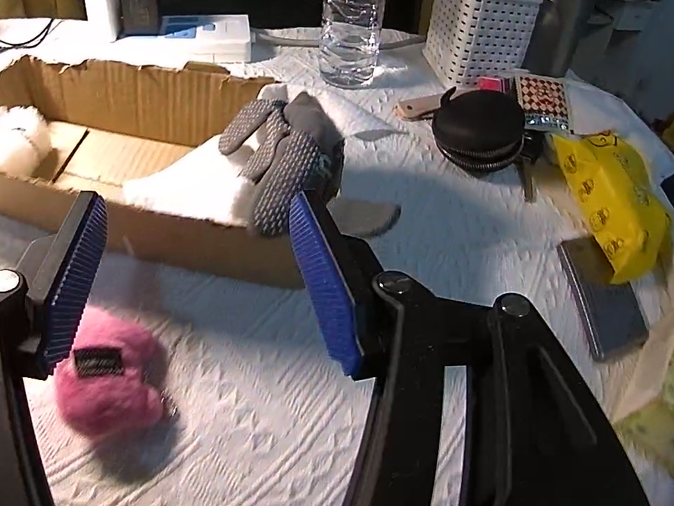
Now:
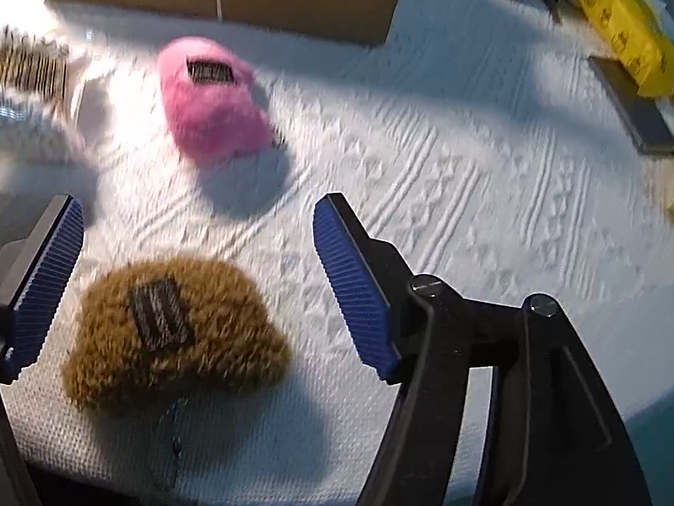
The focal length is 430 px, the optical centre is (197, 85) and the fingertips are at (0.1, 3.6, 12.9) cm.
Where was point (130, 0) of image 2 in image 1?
[47, 225]
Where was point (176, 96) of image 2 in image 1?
[62, 385]
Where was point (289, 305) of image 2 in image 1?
out of view
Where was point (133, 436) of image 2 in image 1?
out of view
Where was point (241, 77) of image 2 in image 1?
[131, 359]
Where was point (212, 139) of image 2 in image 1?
[96, 428]
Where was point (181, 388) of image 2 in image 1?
out of view
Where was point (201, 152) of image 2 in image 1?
[88, 434]
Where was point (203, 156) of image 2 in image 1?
[90, 436]
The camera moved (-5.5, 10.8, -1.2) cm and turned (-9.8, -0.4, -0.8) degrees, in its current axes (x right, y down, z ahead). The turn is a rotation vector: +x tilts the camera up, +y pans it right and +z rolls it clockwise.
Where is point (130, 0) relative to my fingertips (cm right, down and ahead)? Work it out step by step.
Match in image 1: (47, 225)
Lens distortion: too large to triangulate
Depth ~ 29.8 cm
Right of the camera ~ -4.8 cm
Down from the camera ~ -6.1 cm
Offset = (right, down, depth) - fingertips = (-4.8, -6.1, 29.8) - (0.1, 3.6, 12.9) = (-4.9, -9.7, 16.9) cm
Between the fingers? no
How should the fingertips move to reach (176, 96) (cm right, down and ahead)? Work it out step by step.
Match in image 1: (62, 385)
Lens distortion: too large to triangulate
Depth ~ 19.6 cm
Right of the camera = (x - centre x) * depth / focal length = (176 - 197) * 19.6 / 430 = -1.0 cm
Down from the camera = (y - centre y) * depth / focal length = (96 - 85) * 19.6 / 430 = 0.5 cm
Offset = (right, down, depth) - fingertips = (-1.0, 0.5, 19.6) - (0.1, 3.6, 12.9) = (-1.1, -3.1, 6.7) cm
Between the fingers? no
